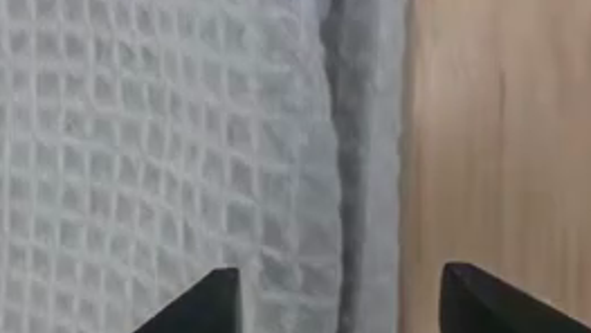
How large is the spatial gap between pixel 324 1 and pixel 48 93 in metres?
0.063

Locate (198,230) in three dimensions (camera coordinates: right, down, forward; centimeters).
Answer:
(-1.9, 1.2, 13.8)

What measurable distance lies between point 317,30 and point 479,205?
4.2cm

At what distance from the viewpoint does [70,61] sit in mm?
145

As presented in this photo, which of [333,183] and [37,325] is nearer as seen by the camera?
[333,183]

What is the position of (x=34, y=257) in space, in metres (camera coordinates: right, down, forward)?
(-0.057, 0.020, 0.157)

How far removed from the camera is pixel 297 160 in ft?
0.416

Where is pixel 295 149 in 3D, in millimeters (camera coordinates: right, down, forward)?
(0, -3, 126)

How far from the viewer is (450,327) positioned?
10.1 cm

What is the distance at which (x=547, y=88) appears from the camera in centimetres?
12.5

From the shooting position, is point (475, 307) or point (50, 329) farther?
point (50, 329)

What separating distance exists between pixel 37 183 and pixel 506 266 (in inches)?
3.81

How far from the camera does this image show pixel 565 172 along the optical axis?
12.5cm

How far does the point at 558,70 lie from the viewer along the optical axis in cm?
12.4

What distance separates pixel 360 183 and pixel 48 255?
0.071 metres

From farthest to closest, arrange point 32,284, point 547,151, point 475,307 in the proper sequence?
1. point 32,284
2. point 547,151
3. point 475,307

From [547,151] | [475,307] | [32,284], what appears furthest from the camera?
[32,284]

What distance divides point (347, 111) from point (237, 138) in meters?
0.021

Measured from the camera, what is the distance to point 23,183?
0.155 m

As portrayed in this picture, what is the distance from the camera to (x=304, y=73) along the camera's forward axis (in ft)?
0.403

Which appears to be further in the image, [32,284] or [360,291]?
[32,284]

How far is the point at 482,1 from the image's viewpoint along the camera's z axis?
0.126 m

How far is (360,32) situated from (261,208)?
0.117 feet
